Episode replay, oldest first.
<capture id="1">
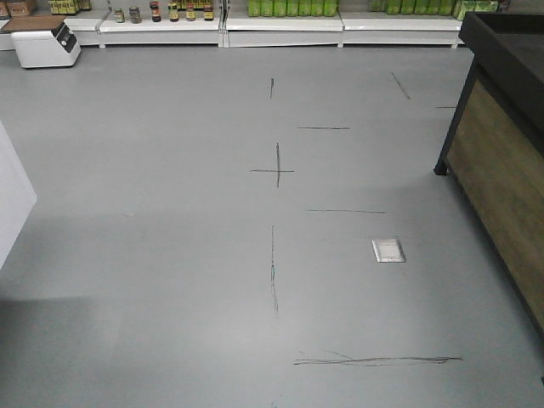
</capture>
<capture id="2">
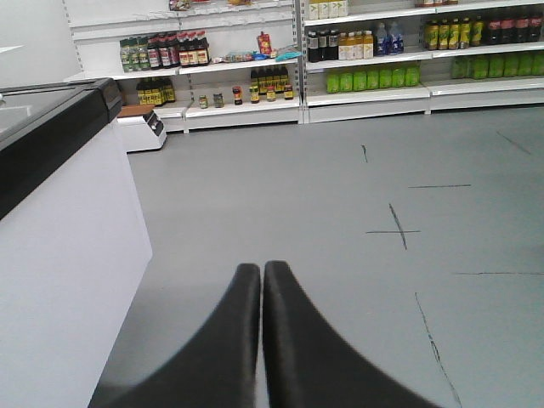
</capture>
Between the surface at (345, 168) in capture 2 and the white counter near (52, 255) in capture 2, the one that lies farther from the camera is the surface at (345, 168) in capture 2.
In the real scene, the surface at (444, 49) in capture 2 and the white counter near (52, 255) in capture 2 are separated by 3.2 m, point to point.
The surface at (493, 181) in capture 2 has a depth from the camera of 2.1 m.
